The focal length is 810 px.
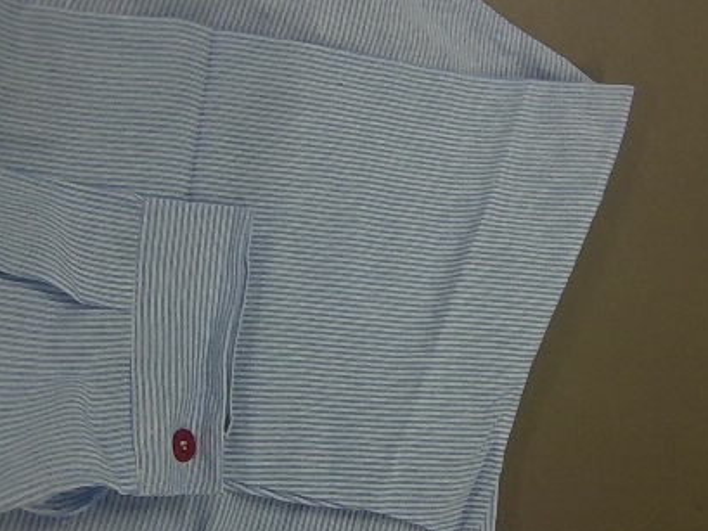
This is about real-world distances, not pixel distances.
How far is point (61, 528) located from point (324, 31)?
233 mm

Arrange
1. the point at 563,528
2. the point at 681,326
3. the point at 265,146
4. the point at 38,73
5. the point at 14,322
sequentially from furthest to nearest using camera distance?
the point at 681,326 → the point at 563,528 → the point at 265,146 → the point at 38,73 → the point at 14,322

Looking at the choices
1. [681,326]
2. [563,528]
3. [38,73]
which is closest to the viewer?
[38,73]

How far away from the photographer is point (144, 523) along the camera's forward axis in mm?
315

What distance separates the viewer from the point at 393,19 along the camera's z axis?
0.370 m

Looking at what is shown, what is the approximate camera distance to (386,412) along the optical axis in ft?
1.145

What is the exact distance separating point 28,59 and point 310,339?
0.522 ft

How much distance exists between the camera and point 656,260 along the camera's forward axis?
0.403m

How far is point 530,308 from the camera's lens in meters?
0.375

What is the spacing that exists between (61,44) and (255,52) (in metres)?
0.078

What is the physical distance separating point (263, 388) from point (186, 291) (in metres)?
0.052

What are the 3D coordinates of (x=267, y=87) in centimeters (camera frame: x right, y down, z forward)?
(-3.7, -7.7, 35.0)

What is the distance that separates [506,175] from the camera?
1.240 feet

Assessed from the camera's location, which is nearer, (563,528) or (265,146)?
(265,146)

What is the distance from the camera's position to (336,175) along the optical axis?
0.354 m

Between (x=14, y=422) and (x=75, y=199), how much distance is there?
0.088 meters

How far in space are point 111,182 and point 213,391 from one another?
0.308ft

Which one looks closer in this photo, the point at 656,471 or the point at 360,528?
the point at 360,528

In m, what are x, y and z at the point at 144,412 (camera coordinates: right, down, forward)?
(-0.081, 0.057, 0.311)

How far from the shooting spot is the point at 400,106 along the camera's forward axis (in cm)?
36.7

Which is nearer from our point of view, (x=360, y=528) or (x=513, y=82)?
(x=360, y=528)

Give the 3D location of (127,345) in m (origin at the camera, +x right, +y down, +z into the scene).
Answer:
(-0.088, 0.031, 0.312)

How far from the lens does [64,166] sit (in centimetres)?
32.2
